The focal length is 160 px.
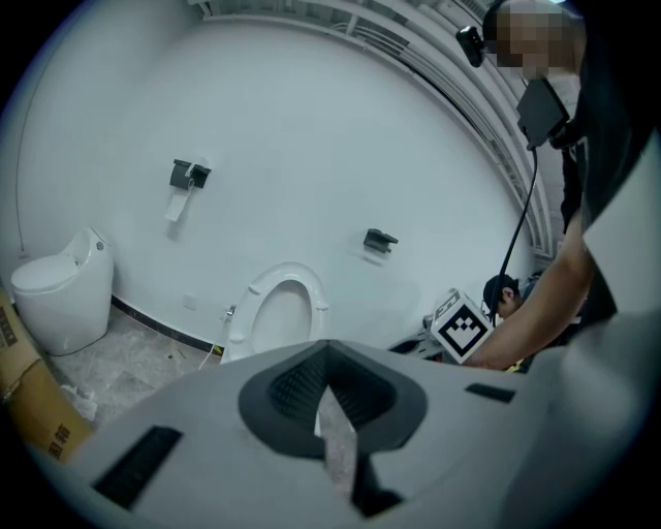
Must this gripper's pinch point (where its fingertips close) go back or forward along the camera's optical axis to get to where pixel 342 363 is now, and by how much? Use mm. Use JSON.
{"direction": "back", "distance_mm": 22}

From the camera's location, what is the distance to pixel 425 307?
1.18 metres

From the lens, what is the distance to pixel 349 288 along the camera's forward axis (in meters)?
0.97

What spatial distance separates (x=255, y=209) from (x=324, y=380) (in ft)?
2.81

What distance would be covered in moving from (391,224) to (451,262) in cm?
75.2

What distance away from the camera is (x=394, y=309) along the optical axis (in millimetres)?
1094

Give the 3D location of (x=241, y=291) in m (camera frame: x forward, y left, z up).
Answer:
(0.813, 0.506, -0.159)

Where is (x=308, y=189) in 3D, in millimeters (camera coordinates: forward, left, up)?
(803, 118, 410)

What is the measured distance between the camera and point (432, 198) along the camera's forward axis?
1.01 m

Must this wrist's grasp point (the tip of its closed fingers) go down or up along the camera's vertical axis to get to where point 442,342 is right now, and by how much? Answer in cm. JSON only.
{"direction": "down", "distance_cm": 5.0}

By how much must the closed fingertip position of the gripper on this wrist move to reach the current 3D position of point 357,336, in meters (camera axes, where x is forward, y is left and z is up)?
(0.946, -0.195, -0.470)

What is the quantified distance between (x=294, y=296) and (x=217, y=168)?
0.80m

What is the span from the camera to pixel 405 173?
0.92 metres

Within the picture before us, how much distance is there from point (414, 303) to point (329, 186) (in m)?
1.06

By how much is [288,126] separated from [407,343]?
109.7 cm

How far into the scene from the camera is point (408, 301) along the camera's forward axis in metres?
1.12

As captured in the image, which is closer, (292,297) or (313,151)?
(292,297)

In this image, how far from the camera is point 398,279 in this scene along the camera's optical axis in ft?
3.46

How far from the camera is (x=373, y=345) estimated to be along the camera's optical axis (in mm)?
1108

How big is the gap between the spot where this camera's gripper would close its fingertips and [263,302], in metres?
0.49

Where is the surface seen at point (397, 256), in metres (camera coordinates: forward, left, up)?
(1.021, -0.464, 0.051)

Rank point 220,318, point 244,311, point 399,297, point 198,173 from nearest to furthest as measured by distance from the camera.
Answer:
point 244,311, point 198,173, point 220,318, point 399,297

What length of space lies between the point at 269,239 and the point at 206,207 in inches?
15.88

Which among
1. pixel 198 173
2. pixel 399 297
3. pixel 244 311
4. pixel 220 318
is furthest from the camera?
pixel 399 297

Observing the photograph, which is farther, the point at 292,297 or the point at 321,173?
the point at 321,173

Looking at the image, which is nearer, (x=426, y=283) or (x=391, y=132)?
(x=391, y=132)

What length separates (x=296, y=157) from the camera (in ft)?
2.46
